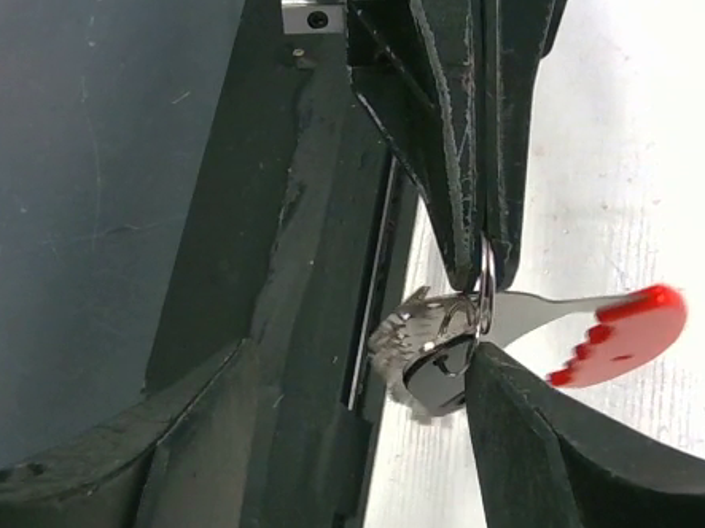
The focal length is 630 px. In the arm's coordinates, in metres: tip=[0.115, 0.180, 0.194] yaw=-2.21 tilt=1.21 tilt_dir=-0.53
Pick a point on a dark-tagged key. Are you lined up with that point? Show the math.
Dark-tagged key: at (435, 372)
Going straight down, the gripper lands at: (372, 366)
Gap right in the picture ≈ 0.016 m
Gap up in the picture ≈ -0.003 m
Picture right, in the arm's axes = (cos(yaw), sin(yaw)) = (cos(-2.21), sin(-2.21)) = (-0.597, -0.803)
Picture up, in the arm's axes = (-sin(yaw), cos(yaw)) = (0.803, -0.597)
Move = gap right × picture right + gap up × picture up = 0.016 × (-0.597, -0.803) + (-0.003) × (0.803, -0.597) = (-0.012, -0.011) m
New position = tip + move = (0.115, 0.180) + (-0.012, -0.011) = (0.103, 0.169) m
Distance to move = √((-0.012)² + (-0.011)²) = 0.016 m
Lined up (within 0.02 m)? 0.016 < 0.02, so yes
